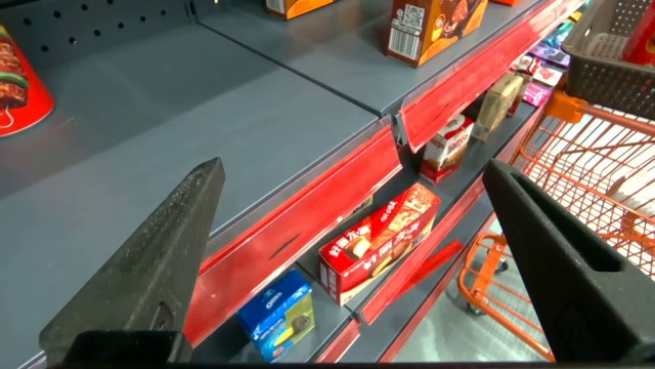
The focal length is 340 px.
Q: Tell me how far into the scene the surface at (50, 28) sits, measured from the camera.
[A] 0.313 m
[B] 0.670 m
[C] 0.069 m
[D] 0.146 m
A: A
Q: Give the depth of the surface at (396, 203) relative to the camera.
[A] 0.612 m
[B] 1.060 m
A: A
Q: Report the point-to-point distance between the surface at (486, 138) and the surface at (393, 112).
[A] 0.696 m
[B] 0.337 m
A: A
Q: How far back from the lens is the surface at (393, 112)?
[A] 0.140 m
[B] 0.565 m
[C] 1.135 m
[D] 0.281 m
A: D
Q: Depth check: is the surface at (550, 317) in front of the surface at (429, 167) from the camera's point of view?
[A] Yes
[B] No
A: A
